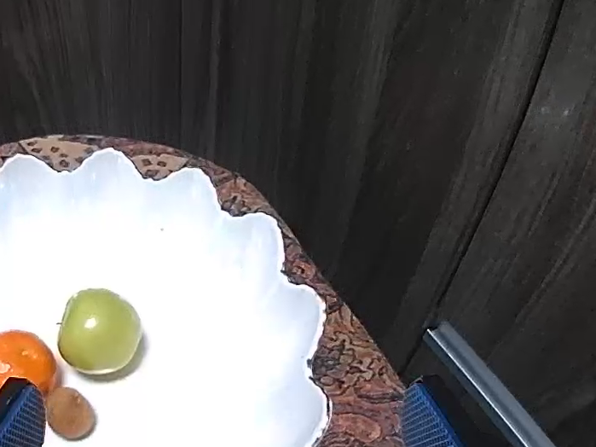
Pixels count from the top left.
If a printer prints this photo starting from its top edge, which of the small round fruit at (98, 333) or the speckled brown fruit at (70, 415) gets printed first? the small round fruit
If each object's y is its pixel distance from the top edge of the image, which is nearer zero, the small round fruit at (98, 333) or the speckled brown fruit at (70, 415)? the small round fruit
